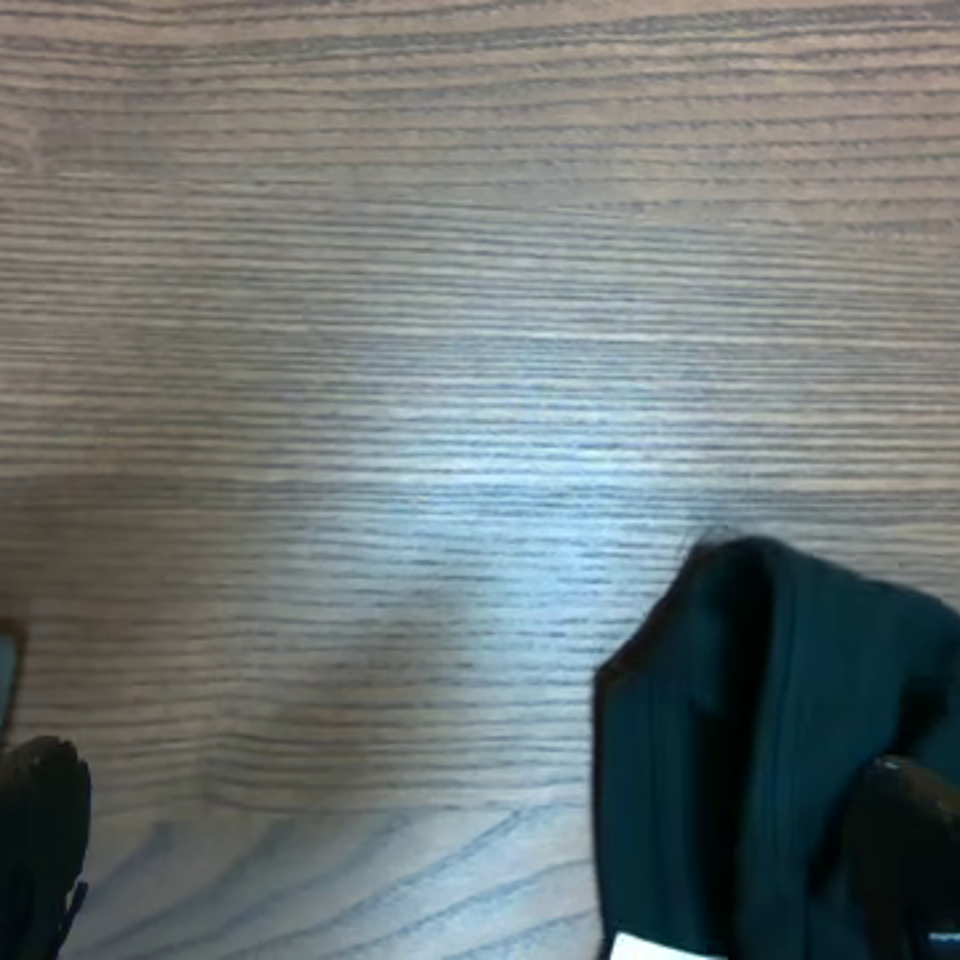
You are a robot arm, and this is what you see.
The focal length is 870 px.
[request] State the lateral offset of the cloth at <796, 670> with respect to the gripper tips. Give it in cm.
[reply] 8.2 cm to the right.
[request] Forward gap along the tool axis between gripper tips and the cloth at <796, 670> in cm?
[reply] 10.5 cm.
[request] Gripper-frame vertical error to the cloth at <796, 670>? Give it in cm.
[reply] 6.7 cm down.
